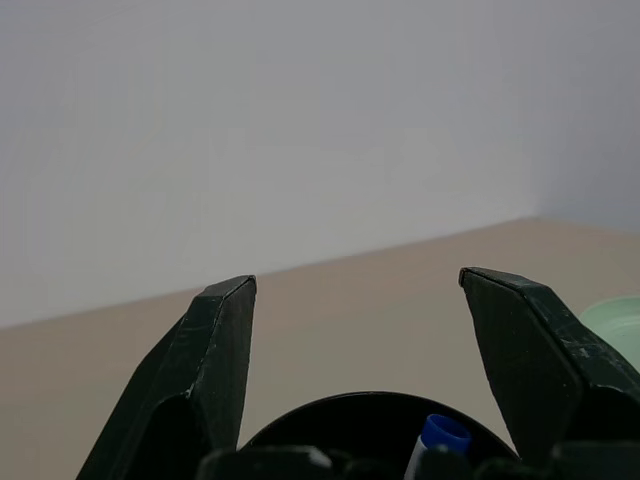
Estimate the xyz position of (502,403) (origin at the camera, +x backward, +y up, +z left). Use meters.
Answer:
(-0.085, -0.035, -0.040)

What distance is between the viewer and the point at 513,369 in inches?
3.07

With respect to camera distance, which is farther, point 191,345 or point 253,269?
point 253,269

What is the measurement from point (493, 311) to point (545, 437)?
0.088 ft

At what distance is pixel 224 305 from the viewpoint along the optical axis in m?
0.076

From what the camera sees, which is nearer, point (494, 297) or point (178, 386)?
point (178, 386)

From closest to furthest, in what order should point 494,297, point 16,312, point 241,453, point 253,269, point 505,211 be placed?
point 241,453, point 494,297, point 16,312, point 253,269, point 505,211

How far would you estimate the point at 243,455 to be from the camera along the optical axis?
0.159ft

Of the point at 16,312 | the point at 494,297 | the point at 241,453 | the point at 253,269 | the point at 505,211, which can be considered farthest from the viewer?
the point at 505,211

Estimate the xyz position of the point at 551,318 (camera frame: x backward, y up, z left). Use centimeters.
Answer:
(-6.9, -1.3, -4.1)

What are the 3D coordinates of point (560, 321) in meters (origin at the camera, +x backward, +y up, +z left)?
(-0.068, -0.014, -0.042)

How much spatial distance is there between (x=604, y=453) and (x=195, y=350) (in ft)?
0.193

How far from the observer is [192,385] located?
59 millimetres

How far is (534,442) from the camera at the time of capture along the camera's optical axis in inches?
2.80

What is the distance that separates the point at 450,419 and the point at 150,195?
0.520 meters

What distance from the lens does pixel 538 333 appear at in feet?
0.224

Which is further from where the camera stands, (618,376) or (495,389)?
(495,389)

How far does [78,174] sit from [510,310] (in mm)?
557

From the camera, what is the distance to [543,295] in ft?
0.245

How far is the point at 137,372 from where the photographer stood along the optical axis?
63mm

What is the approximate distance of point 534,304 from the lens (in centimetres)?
7.2
